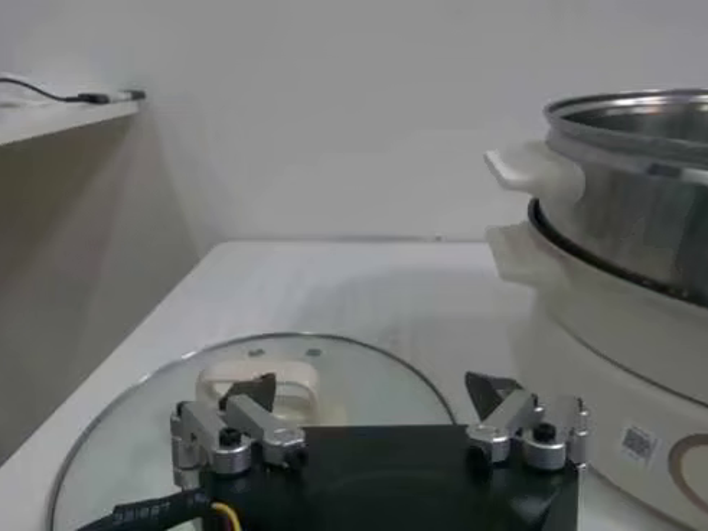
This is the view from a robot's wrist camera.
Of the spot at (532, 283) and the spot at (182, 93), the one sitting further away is the spot at (182, 93).
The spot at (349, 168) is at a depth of 66.2 cm.
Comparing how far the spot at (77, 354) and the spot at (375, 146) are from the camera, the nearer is the spot at (375, 146).
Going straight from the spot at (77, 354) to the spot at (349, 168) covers 60.7 cm.
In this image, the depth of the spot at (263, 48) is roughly 61.2 cm.
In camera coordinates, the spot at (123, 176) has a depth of 70.1 cm.
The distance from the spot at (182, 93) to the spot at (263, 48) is 13.0 cm.
